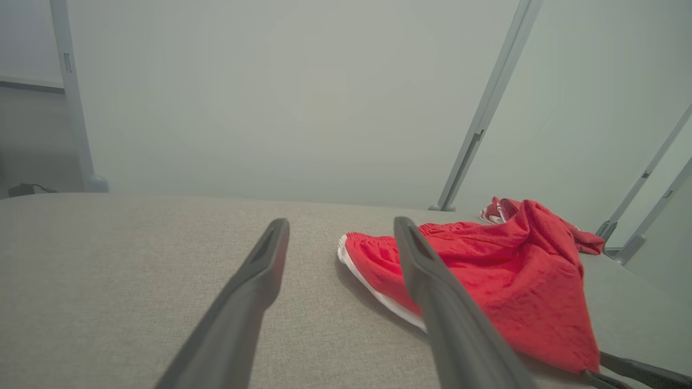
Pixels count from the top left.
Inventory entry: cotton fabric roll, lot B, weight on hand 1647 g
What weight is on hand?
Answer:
The weight on hand is 1647 g.
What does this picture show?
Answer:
A crumpled red garment with white trim lies on a grey tabletop in front of pale panels, with two gripper fingers in the foreground.
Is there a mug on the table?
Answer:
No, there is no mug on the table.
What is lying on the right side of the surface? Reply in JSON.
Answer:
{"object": "crumpled red fabric item with white trim"}
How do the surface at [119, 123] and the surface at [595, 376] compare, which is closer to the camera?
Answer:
The closer one is the surface at [595, 376].
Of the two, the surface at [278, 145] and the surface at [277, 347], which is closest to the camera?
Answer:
the surface at [277, 347]
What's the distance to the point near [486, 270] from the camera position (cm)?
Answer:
24.7 cm, roughly.
